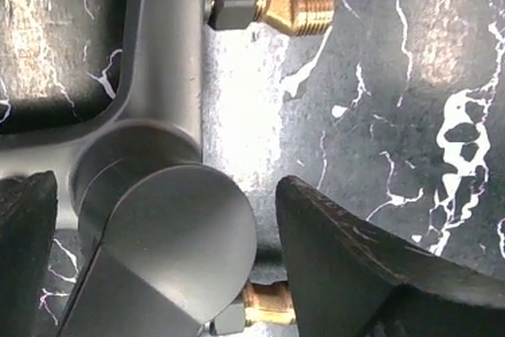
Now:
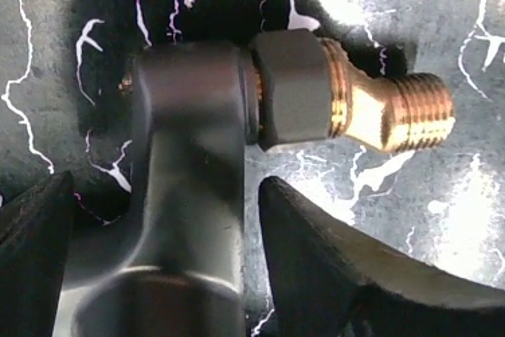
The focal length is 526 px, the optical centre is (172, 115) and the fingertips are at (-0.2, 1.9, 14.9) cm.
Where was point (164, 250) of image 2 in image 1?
[145, 103]
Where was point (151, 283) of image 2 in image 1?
[133, 128]
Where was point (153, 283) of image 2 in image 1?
[135, 127]
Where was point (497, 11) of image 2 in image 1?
out of view
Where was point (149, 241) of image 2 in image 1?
[135, 95]
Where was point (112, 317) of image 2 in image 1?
[104, 158]
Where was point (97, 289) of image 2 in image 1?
[93, 140]
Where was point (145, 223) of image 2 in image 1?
[133, 81]
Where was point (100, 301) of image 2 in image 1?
[94, 148]
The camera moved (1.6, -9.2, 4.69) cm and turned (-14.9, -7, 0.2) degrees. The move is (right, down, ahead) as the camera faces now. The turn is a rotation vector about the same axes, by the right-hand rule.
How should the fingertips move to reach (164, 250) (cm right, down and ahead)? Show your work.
In image 1: (145, 103)
Lens distortion: small
Without the rotation = (145, 103) rotated by (14.9, 7, -0.2) degrees = (210, -38)
Parallax in y = -38 - 250 = -288 px
Pixels from centre = -38 - 115 = -153 px
Depth = (focal length * move down - pixels from centre * move ahead) / parallax = (526 * (-9.2) - (-153) * 4.69) / (-288) = (-4839.2 - (-717.57)) / (-288) = -4121.63 / (-288) = 14.3 cm
Right of the camera = (x - centre x) * depth / focal length = (164 - 172) * 14.3 / 526 = -0.2 cm
Down from the camera = (y - centre y) * depth / focal length = (250 - 115) * 14.3 / 526 = 3.7 cm
Offset = (right, down, depth) - fingertips = (-0.2, 3.7, 14.3) - (-0.2, 1.9, 14.9) = (0.0, 1.8, -0.6) cm
Between the fingers? yes
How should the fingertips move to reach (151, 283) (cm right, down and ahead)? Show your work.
In image 1: (133, 128)
Lens distortion: small
Without the rotation = (133, 128) rotated by (14.9, 7, -0.2) degrees = (197, -11)
Parallax in y = -11 - 283 = -294 px
Pixels from centre = -11 - 115 = -126 px
Depth = (focal length * move down - pixels from centre * move ahead) / parallax = (526 * (-9.2) - (-126) * 4.69) / (-294) = (-4839.2 - (-590.94)) / (-294) = -4248.26 / (-294) = 14.4 cm
Right of the camera = (x - centre x) * depth / focal length = (151 - 172) * 14.4 / 526 = -0.6 cm
Down from the camera = (y - centre y) * depth / focal length = (283 - 115) * 14.4 / 526 = 4.6 cm
Offset = (right, down, depth) - fingertips = (-0.6, 4.6, 14.4) - (-0.2, 1.9, 14.9) = (-0.4, 2.7, -0.5) cm
Between the fingers? maybe
